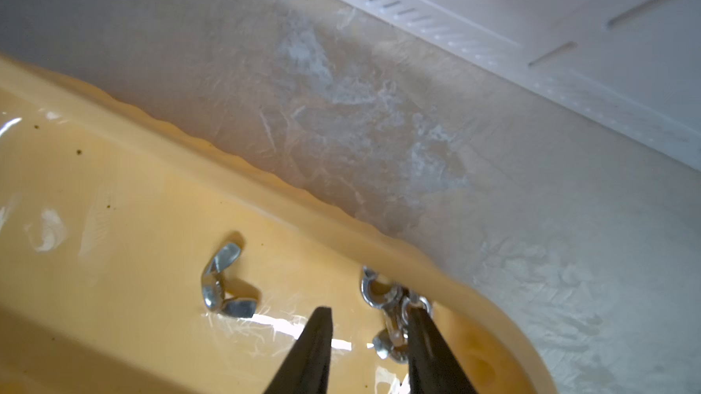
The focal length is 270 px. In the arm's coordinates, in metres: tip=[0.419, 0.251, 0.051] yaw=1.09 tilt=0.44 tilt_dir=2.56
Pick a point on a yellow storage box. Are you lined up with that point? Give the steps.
Yellow storage box: pixel (98, 202)
Spot straight below the gripper: (368, 291)
Error right in the picture ≈ -0.124 m
Error up in the picture ≈ 0.037 m
Picture right, in the arm's axes = (cos(yaw), sin(yaw)) = (cos(1.09), sin(1.09)) = (0.462, 0.887)
Picture up, in the arm's axes = (-sin(yaw), cos(yaw)) = (-0.887, 0.462)
Move = error right × picture right + error up × picture up = -0.124 × (0.462, 0.887) + 0.037 × (-0.887, 0.462) = (-0.090, -0.093) m
Target = tip + move = (0.419, 0.251) + (-0.090, -0.093) = (0.329, 0.158) m
Length of the move = √((-0.090)² + (-0.093)²) = 0.129 m
Lined up (within 0.02 m)? 0.129 ≥ 0.02, so no
